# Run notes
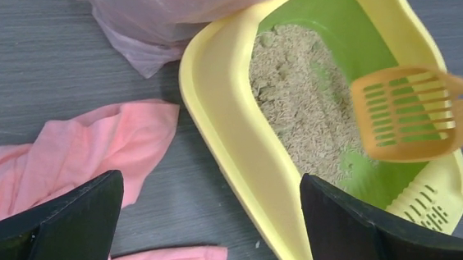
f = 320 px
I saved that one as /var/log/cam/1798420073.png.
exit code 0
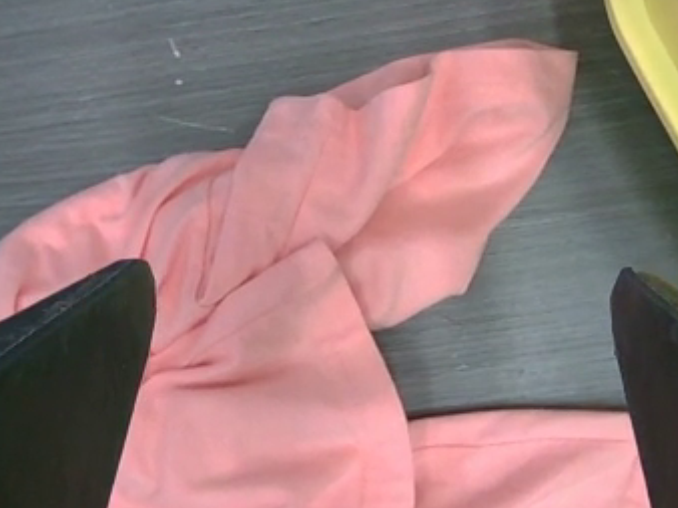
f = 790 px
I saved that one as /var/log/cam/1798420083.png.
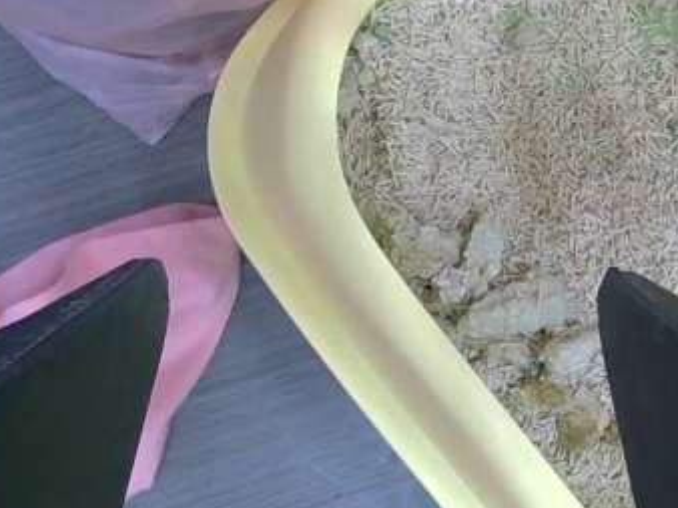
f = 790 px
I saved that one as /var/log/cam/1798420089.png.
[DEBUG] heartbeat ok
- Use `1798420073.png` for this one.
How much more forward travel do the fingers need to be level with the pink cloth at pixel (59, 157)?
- Approx. 10.3 centimetres.
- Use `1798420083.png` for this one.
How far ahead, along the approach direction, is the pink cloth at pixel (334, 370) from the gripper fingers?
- Around 7.4 centimetres to go.
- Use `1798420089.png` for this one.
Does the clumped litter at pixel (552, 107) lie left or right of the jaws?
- Hmm, right.
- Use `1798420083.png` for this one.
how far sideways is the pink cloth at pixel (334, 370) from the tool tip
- Close to 2.3 centimetres to the left.
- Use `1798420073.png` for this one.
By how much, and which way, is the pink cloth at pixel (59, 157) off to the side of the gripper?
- About 14.9 centimetres to the left.
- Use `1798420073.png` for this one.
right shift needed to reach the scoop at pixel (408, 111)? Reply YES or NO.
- YES
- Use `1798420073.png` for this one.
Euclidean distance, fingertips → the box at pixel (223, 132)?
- My estimate: 16.5 centimetres.
